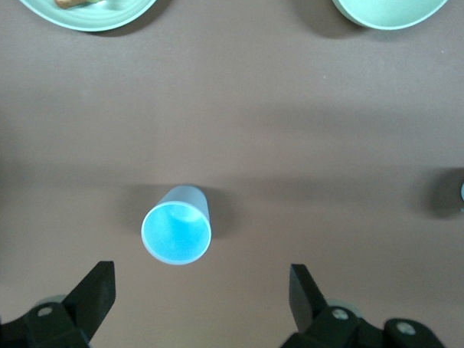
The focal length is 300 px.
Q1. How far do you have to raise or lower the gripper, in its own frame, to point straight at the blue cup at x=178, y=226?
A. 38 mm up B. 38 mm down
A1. B

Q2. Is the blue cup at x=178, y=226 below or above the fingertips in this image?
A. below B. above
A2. B

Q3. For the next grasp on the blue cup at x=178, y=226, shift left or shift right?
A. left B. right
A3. A

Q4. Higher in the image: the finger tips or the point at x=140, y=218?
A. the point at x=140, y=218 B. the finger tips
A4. A

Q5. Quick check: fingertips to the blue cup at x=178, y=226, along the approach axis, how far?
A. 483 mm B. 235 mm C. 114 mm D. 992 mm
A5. B

